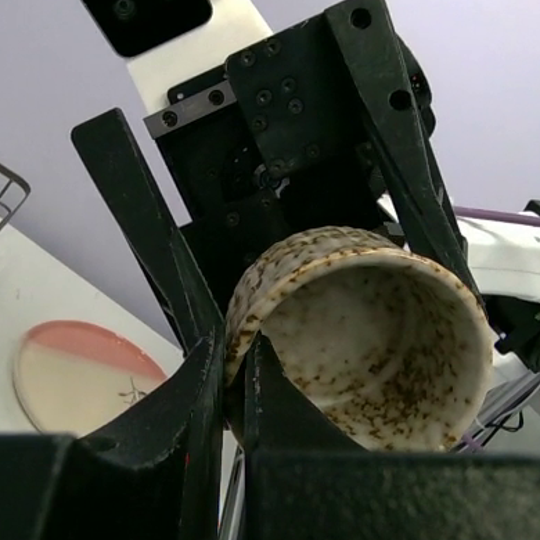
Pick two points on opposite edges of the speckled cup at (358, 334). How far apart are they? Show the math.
Actual span ~ 7.4 cm
Opposite edges: (240, 280), (485, 393)
Span in the image = sqrt((485 - 240)**2 + (393 - 280)**2) = 270 px
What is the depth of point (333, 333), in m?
0.175
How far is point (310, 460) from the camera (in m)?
0.033
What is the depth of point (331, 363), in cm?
17.9
